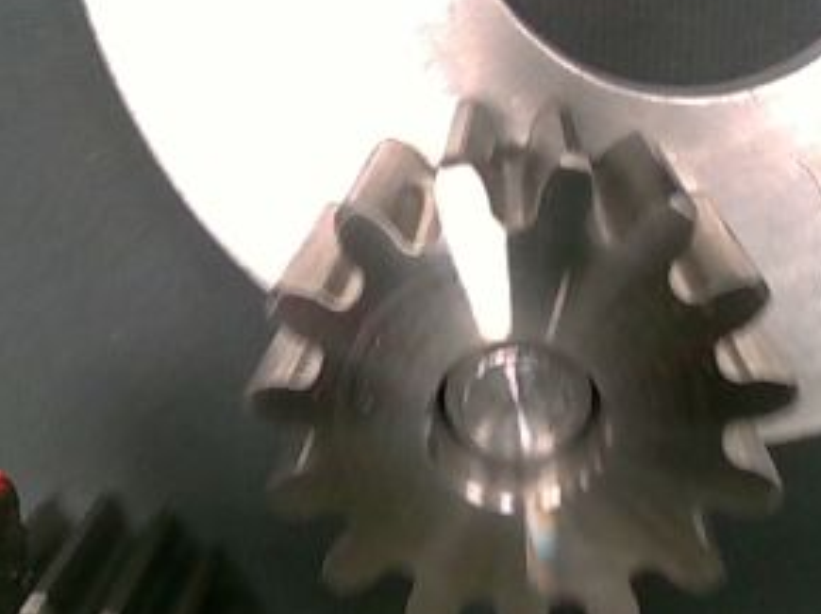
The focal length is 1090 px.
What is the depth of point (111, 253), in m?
0.138
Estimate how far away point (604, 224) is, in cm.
9.9
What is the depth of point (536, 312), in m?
0.098
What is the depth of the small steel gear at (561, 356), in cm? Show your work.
Real size ≈ 4.8 cm
Opposite edges: (312, 514), (738, 246)
Size in the image = √((738 - 312)² + (514 - 246)²) = 503 px
Depth = focal length · real size / size in the image = 1090 · 4.8 / 503 = 10.4 cm
